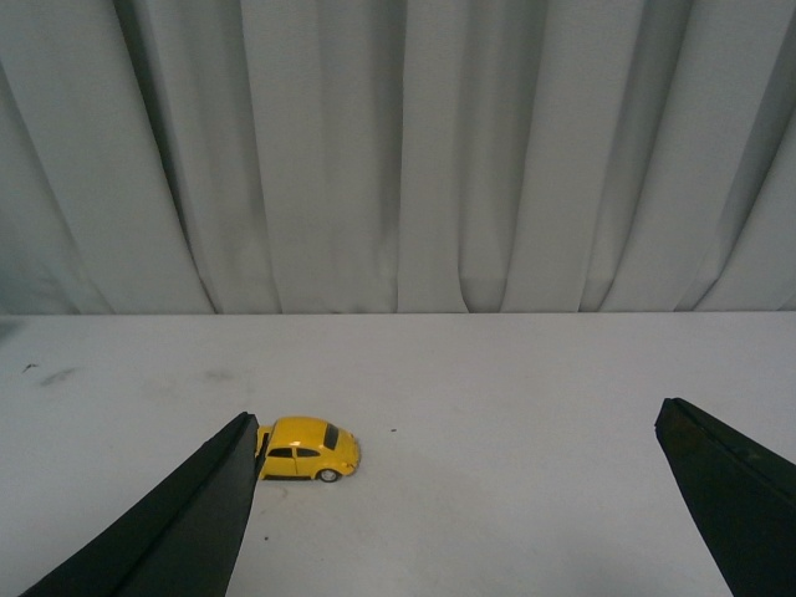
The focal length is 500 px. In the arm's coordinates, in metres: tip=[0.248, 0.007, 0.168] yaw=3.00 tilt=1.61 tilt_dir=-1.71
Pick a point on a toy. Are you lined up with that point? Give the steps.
Toy: at (302, 447)
Spot straight below the gripper: below the picture
Error right in the picture ≈ -0.084 m
Error up in the picture ≈ 0.196 m
Picture right, in the arm's axes = (cos(yaw), sin(yaw)) = (cos(3.00), sin(3.00)) = (-0.990, 0.141)
Picture up, in the arm's axes = (-sin(yaw), cos(yaw)) = (-0.141, -0.990)
Move = error right × picture right + error up × picture up = -0.084 × (-0.990, 0.141) + 0.196 × (-0.141, -0.990) = (0.056, -0.206) m
Target = tip + move = (0.248, 0.007) + (0.056, -0.206) = (0.304, -0.199) m
Distance to move = √(0.056² + (-0.206)²) = 0.213 m
Lined up (within 0.02 m)? 0.213 ≥ 0.02, so no
